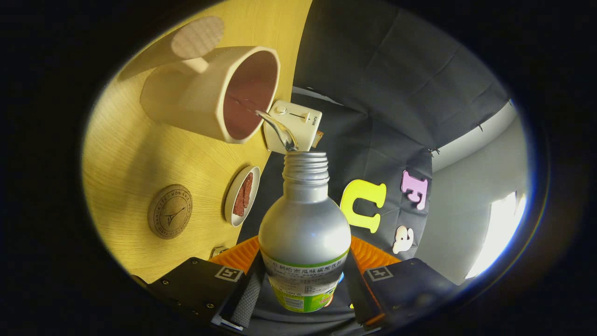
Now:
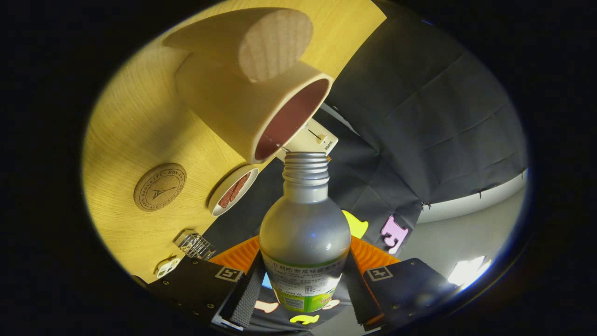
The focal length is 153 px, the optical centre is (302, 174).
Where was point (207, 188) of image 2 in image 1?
[217, 201]
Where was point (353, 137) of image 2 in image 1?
[337, 108]
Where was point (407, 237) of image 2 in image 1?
[430, 188]
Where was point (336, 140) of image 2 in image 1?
[319, 114]
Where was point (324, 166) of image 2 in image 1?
moved
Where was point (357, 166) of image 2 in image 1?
[352, 134]
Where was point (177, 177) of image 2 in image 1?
[181, 197]
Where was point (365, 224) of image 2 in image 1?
[383, 186]
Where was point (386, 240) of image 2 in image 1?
[409, 196]
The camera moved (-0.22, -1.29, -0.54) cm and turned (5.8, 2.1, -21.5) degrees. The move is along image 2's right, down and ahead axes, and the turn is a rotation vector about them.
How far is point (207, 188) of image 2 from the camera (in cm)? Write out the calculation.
Same point in image 1: (217, 201)
Lens distortion: too large to triangulate
Estimated depth ≈ 22.9 cm
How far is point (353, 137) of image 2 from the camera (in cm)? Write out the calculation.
Same point in image 1: (337, 108)
Lens distortion: too large to triangulate
Estimated depth ≈ 95.8 cm
